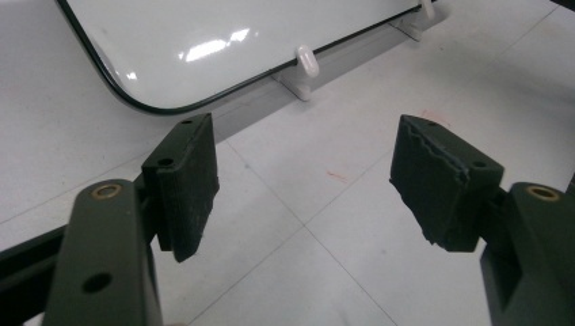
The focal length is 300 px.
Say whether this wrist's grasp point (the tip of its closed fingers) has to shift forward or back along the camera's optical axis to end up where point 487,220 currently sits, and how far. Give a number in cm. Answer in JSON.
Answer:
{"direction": "back", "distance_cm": 3.0}

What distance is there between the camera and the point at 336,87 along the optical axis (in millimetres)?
240

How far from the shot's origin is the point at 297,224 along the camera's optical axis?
0.544 ft

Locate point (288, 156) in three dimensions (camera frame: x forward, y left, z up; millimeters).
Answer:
(192, 0, 4)

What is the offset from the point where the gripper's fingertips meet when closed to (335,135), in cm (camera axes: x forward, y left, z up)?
(10.3, -3.0, 1.5)

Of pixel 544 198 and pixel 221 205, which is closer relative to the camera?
pixel 544 198

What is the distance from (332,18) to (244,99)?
8.9 centimetres

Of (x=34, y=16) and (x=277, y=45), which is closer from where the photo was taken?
(x=277, y=45)

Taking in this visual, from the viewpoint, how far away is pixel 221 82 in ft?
0.556

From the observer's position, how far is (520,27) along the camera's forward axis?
381 millimetres

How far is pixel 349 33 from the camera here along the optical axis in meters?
0.227

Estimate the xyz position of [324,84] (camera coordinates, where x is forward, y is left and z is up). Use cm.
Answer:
(23.9, -3.0, 6.3)

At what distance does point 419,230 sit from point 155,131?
0.571 feet

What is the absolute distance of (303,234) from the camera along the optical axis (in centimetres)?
16.3

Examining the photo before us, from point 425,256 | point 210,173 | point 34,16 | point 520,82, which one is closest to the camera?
point 210,173

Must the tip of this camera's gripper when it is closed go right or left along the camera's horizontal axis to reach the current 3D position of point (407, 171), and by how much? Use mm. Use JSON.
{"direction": "right", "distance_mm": 37}

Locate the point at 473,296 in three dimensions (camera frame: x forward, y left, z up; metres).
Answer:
(0.162, -0.103, -0.074)

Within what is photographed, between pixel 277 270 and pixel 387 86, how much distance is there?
18.4 cm

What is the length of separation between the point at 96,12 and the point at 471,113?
279mm

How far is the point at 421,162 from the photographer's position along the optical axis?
0.309ft

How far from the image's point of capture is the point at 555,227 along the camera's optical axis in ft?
0.202

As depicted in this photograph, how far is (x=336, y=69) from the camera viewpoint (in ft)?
0.830

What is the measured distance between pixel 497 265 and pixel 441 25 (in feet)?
1.150

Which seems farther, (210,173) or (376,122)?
(376,122)

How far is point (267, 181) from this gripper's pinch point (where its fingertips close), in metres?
0.074

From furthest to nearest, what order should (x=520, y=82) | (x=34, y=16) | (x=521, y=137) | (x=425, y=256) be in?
(x=520, y=82) > (x=521, y=137) > (x=34, y=16) > (x=425, y=256)

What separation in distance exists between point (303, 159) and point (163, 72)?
96 mm
